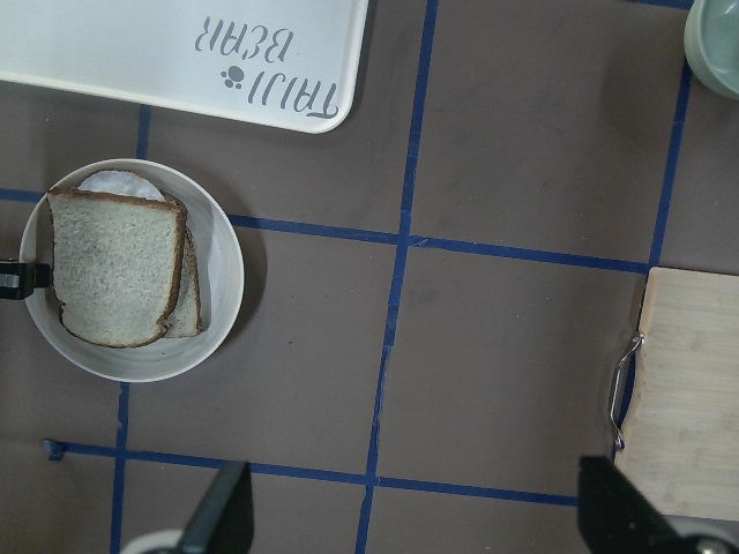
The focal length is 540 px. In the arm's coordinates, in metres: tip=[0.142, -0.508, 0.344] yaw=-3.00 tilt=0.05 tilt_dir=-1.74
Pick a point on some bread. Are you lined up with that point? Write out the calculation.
Bread: at (119, 245)
Where the gripper would land: (380, 314)
Offset right in the image ≈ -0.222 m
Offset up in the image ≈ 0.070 m
Image right, in the arm's axes = (cos(yaw), sin(yaw)) = (cos(-3.00), sin(-3.00)) = (-0.990, -0.141)
Image up, in the arm's axes = (-sin(yaw), cos(yaw)) = (0.141, -0.990)
Move = offset right × image right + offset up × image up = -0.222 × (-0.990, -0.141) + 0.070 × (0.141, -0.990) = (0.230, -0.038) m
New position = tip + move = (0.142, -0.508) + (0.230, -0.038) = (0.372, -0.546) m
Distance to move = √(0.230² + (-0.038)²) = 0.233 m
Lined up (within 0.02 m)? 0.233 ≥ 0.02, so no
